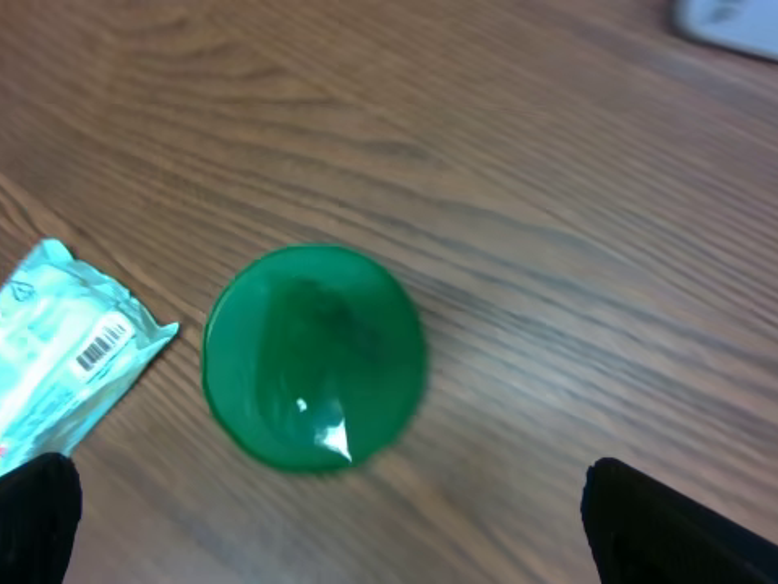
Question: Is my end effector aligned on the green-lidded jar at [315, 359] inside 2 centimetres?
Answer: Yes

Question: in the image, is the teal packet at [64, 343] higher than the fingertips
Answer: Yes

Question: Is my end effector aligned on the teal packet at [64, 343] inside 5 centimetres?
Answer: No

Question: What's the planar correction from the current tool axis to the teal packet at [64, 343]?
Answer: Left: 11.8 centimetres and down: 4.5 centimetres

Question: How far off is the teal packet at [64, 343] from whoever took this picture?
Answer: 22.8 centimetres

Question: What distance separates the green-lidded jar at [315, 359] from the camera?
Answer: 14.6 centimetres

